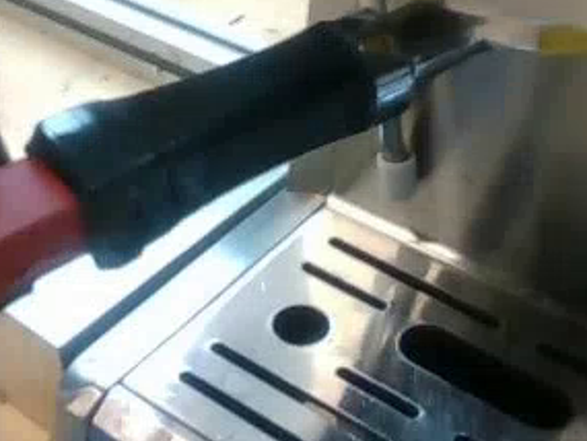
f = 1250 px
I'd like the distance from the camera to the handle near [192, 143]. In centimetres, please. 27.6 cm
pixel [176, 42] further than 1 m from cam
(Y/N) N
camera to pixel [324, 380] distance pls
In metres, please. 0.388 m
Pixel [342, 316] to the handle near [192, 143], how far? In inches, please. 5.8 in
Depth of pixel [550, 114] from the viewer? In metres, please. 0.379 m
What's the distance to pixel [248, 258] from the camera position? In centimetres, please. 43.1 cm
